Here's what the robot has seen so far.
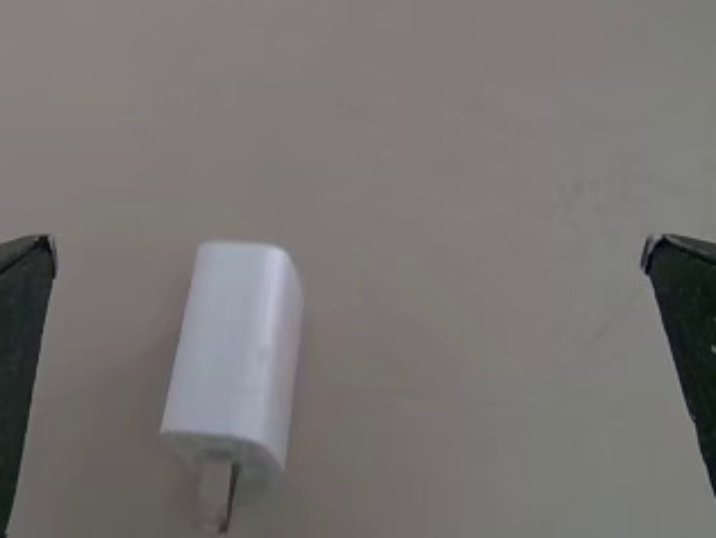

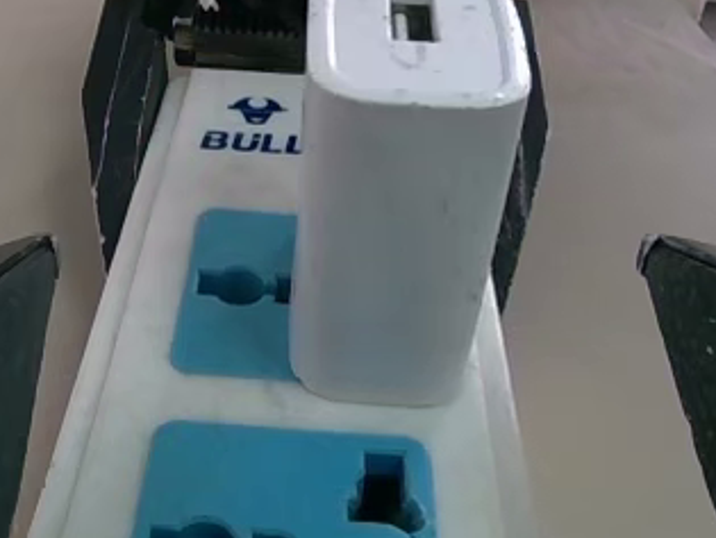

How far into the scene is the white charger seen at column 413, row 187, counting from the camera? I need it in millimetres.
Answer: 95
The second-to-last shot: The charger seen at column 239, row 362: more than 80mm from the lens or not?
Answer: yes
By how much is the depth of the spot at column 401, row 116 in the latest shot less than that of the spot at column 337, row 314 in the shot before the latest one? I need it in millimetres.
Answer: 131
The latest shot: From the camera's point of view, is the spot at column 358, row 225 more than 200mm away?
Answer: no
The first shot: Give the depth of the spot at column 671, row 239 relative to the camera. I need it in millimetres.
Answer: 98
